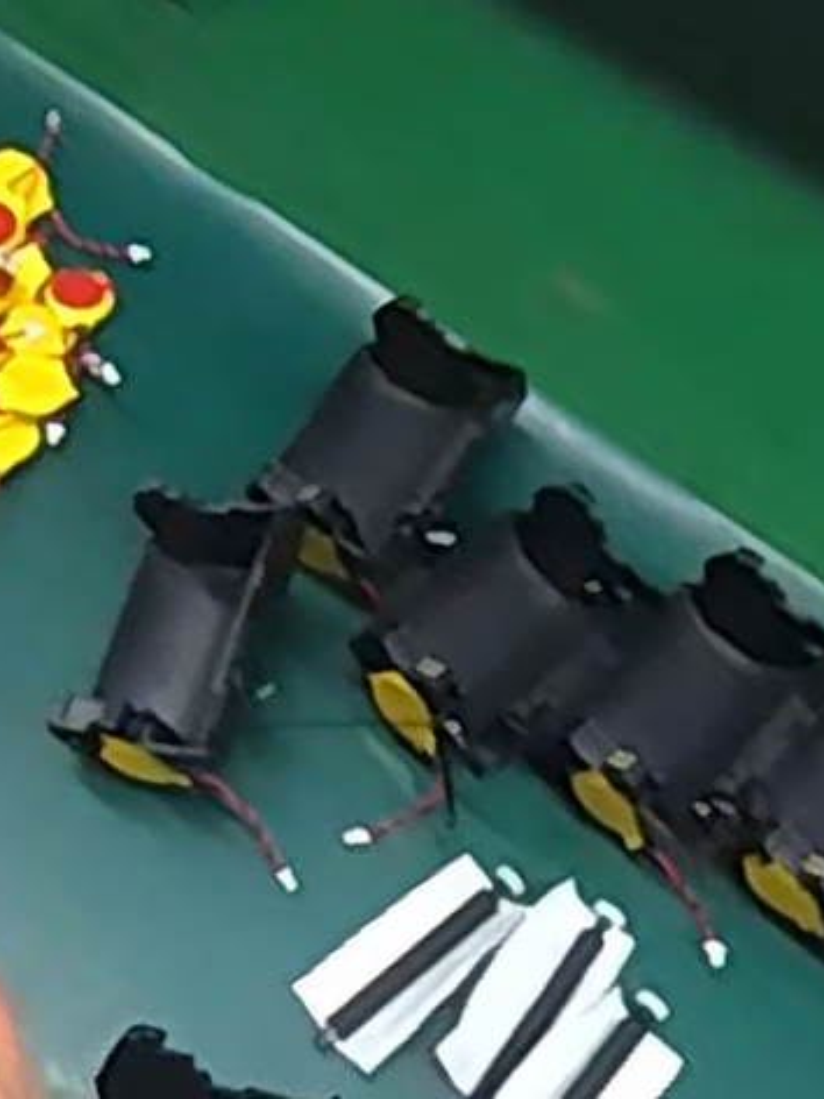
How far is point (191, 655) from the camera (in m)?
0.44
